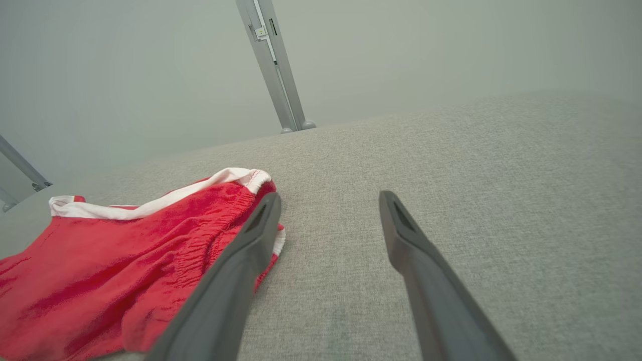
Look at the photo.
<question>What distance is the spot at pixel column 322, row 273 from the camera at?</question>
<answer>approx. 17.2 centimeters</answer>
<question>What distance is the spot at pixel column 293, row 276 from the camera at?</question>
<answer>approx. 17.5 centimeters</answer>
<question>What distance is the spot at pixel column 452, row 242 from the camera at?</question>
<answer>approx. 16.9 centimeters</answer>
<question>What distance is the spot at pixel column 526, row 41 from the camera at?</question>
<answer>approx. 54.1 centimeters</answer>
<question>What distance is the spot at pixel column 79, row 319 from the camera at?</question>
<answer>approx. 15.1 centimeters</answer>
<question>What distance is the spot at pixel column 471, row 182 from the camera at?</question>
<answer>approx. 20.9 centimeters</answer>
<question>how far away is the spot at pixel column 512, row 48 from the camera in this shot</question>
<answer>approx. 55.2 centimeters</answer>
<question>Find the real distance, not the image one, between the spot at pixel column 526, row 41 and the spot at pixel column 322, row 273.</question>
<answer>approx. 70.6 centimeters</answer>
